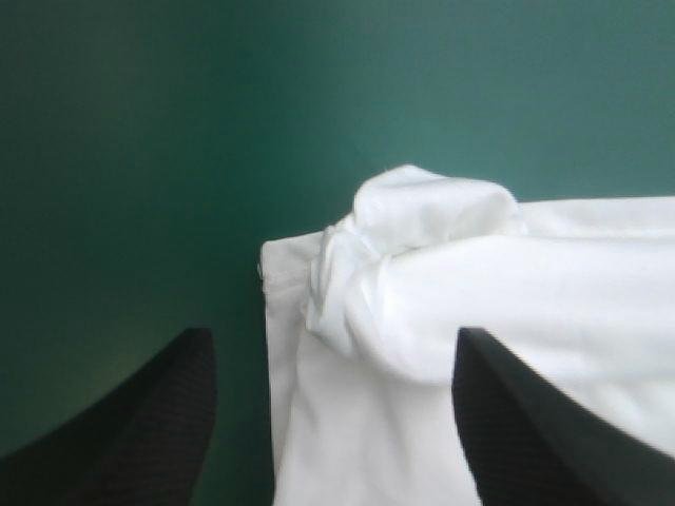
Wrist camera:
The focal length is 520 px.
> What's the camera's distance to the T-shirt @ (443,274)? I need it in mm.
237 mm.
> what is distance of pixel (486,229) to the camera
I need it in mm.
237 mm.
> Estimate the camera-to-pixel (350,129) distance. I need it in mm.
246 mm.
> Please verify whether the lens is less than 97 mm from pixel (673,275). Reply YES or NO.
NO.
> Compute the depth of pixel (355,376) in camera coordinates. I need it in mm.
235 mm.
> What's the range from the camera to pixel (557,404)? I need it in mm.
84 mm.
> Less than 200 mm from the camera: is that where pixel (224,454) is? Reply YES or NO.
NO.
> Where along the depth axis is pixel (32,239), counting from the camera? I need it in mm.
247 mm.
